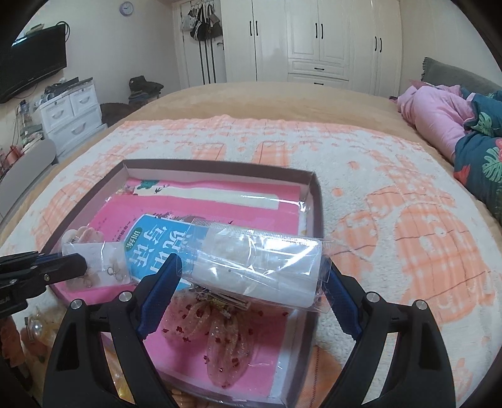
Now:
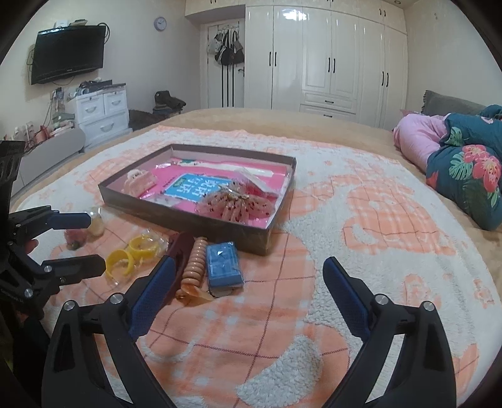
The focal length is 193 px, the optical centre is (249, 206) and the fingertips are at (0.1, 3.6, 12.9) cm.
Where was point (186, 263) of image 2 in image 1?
out of view
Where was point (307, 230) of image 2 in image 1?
[348, 339]
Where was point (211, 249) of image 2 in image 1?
out of view
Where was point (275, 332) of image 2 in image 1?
out of view
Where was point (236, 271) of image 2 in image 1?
out of view
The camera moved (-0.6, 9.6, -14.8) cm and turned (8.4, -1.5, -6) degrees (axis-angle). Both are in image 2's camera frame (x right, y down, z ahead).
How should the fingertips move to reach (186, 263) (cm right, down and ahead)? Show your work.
Same point in image 1: out of view, so can't triangulate
Estimated depth ≈ 17.6 cm
Right of the camera ≈ -6.2 cm
Down from the camera ≈ 5.6 cm
From the fingertips = (right, down, depth) - fingertips = (-6.2, 5.6, 17.6) - (0.1, 3.6, 12.9) = (-6.3, 2.0, 4.7) cm
Between the fingers? no
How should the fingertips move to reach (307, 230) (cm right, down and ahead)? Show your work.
Same point in image 1: (348, 339)
Lens distortion: too large to triangulate
Estimated depth ≈ 23.7 cm
Right of the camera ≈ 7.4 cm
Down from the camera ≈ 3.0 cm
From the fingertips = (right, down, depth) - fingertips = (7.4, 3.0, 23.7) - (0.1, 3.6, 12.9) = (7.3, -0.6, 10.8) cm
Between the fingers? no
